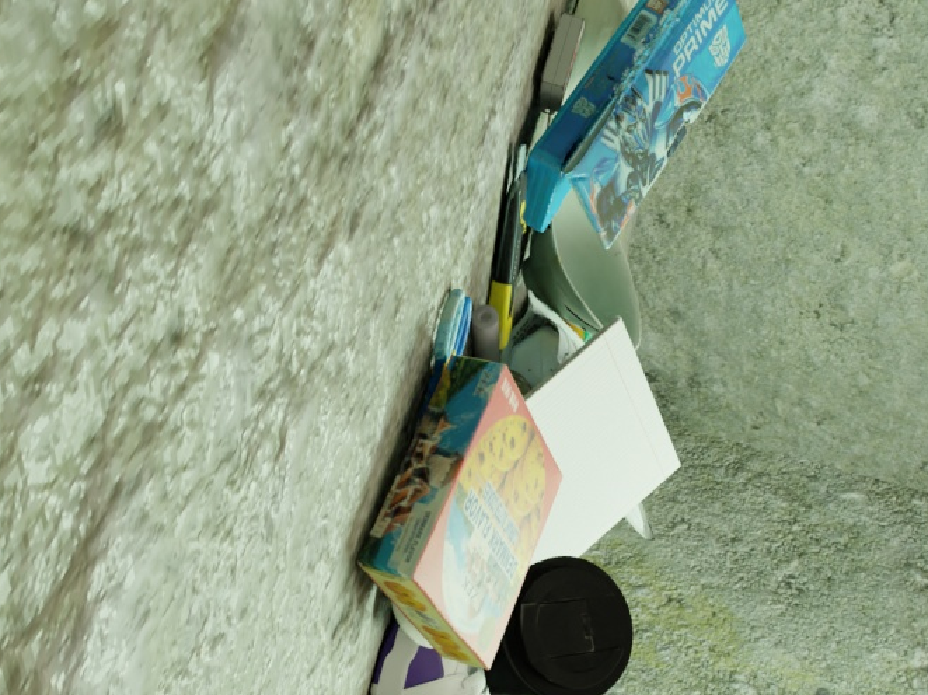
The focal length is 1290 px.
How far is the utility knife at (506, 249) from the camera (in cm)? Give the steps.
Opposite edges: (520, 142), (498, 357)
Physical size parallel to the image plane ≈ 15.6 cm
Size in pixels = sqrt((520 - 498)^2 + (357 - 142)^2) = 216 px
Depth = focal length * physical size / size in pixels = 1290 * 15.6 / 216 = 93.2 cm
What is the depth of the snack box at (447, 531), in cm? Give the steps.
Opposite edges: (515, 380), (417, 633)
Physical size parallel to the image plane ≈ 16.6 cm
Size in pixels = sqrt((515 - 417)^2 + (633 - 380)^2) = 271 px
Depth = focal length * physical size / size in pixels = 1290 * 16.6 / 271 = 79.0 cm
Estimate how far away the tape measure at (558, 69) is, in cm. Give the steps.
Opposite edges: (575, 15), (546, 111)
Physical size parallel to the image plane ≈ 7.2 cm
Size in pixels = sqrt((575 - 546)^2 + (111 - 15)^2) = 100 px
Depth = focal length * physical size / size in pixels = 1290 * 7.2 / 100 = 92.9 cm
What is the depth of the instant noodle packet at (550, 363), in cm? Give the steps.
Opposite edges: (509, 342), (652, 537)
Physical size parallel to the image plane ≈ 20.7 cm
Size in pixels = sqrt((652 - 509)^2 + (537 - 342)^2) = 242 px
Depth = focal length * physical size / size in pixels = 1290 * 20.7 / 242 = 110.3 cm
